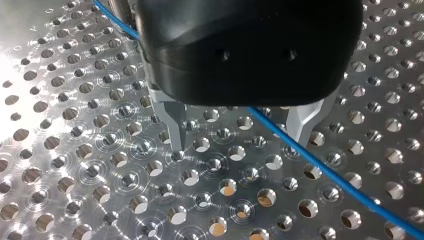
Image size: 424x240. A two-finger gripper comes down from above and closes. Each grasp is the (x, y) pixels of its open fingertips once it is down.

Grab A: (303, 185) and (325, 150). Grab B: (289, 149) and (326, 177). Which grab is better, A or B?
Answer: A

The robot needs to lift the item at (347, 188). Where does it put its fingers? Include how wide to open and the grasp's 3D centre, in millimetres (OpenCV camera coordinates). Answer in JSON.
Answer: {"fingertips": [[320, 193], [344, 166]], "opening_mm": 21, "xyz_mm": [59, 25, 154]}

